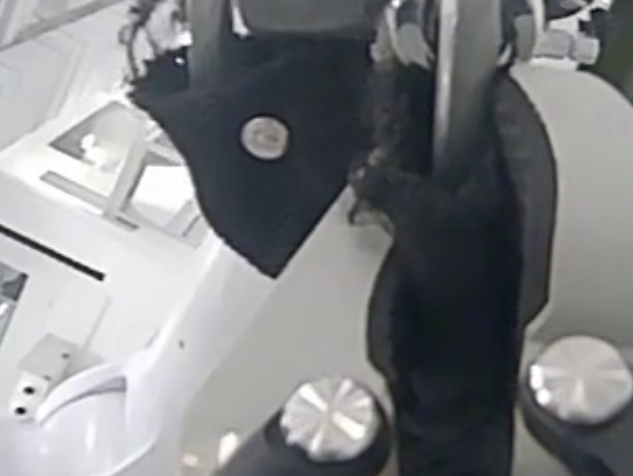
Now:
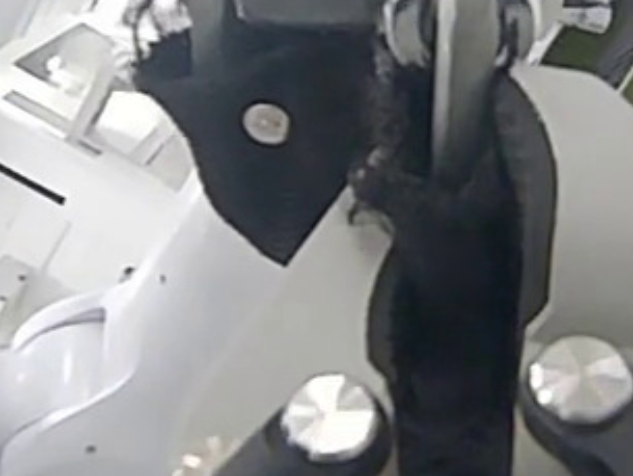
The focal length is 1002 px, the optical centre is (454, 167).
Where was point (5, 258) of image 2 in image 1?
[48, 338]
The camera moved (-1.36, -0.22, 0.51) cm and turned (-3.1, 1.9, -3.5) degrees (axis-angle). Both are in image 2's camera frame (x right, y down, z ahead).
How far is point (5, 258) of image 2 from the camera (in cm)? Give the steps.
Match in image 1: (48, 338)
Lens distortion: small
With the camera's turn undone = (48, 338) rotated by (3.1, -1.9, 3.5) degrees = (4, 259)
Disparity in x = 4 − 5 = -1 px, too small to triangulate
Depth by eye ≈ 538.9 cm
